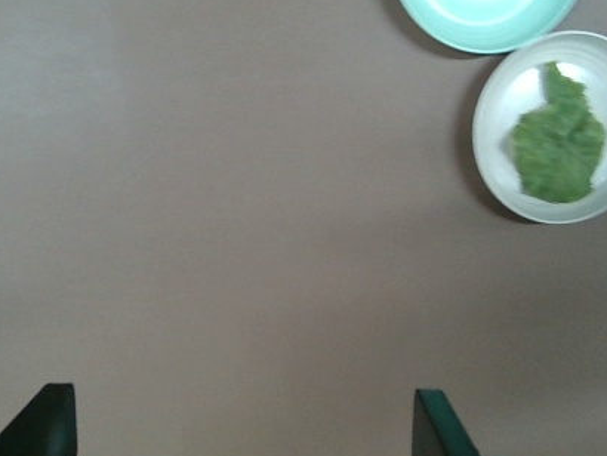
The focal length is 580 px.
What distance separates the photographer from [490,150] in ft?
1.994

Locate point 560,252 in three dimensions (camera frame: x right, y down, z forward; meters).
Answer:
(0.287, 0.027, 0.652)

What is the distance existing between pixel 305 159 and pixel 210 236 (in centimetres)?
12.8

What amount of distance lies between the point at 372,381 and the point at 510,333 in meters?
0.166

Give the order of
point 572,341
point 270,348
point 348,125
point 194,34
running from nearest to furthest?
point 194,34
point 348,125
point 270,348
point 572,341

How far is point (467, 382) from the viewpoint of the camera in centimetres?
67.5

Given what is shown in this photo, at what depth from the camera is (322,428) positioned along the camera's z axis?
0.667m

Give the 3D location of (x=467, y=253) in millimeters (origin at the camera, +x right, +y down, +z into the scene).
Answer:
(179, 28, 639)

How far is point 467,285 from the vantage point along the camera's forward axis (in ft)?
2.125

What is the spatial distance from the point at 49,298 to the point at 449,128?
45.7 cm

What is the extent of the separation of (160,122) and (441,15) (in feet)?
0.991

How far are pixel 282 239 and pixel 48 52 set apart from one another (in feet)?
0.979

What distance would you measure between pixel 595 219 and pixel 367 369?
30.4 cm

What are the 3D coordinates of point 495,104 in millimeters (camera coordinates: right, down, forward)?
(199, -129, 599)

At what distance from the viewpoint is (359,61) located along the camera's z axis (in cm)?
57.8

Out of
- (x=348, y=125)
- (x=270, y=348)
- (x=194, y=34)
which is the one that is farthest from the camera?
(x=270, y=348)

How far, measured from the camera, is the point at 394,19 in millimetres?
573

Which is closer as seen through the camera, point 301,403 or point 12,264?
point 12,264

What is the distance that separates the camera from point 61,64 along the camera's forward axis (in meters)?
0.544

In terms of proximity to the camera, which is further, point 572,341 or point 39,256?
point 572,341

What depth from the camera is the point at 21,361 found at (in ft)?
1.993

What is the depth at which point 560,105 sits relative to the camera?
1.973 ft

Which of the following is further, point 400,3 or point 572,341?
point 572,341
